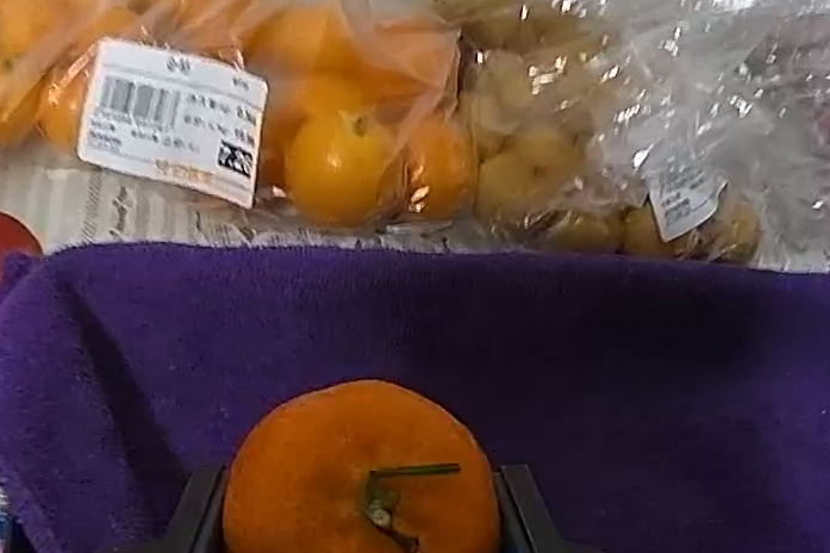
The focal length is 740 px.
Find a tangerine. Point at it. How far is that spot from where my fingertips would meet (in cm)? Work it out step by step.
Where the fingertips would meet: at (358, 489), depth ≈ 13.1 cm
Tangerine: at (356, 510), depth ≈ 9.0 cm
Forward = object depth - fingertip depth = 9.0 - 13.1 = -4.1 cm
Right of the fingertips ≈ 0.0 cm
Down from the fingertips ≈ -0.8 cm
Straight-line distance = √(forward² + right² + down²) = √((-4.1)² + 0.0² + (-0.8)²) = 4.2 cm
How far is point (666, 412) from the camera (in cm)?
19.7
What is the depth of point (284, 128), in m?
0.195
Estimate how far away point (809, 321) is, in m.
0.201
